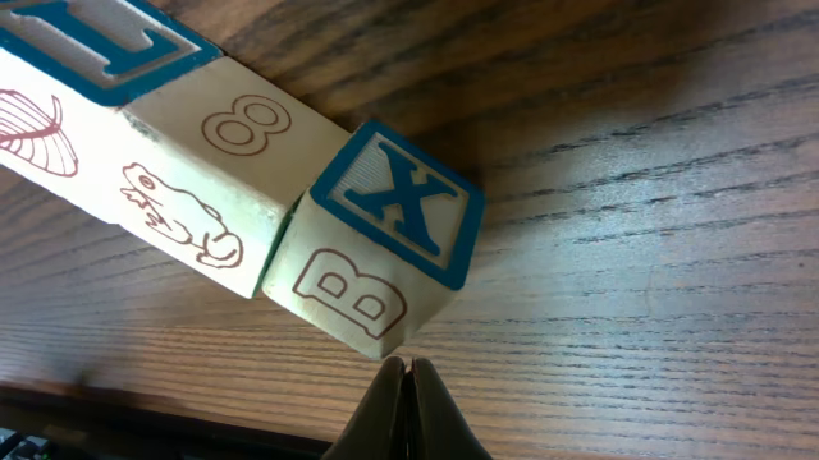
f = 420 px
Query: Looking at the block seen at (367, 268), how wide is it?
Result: about 30 millimeters
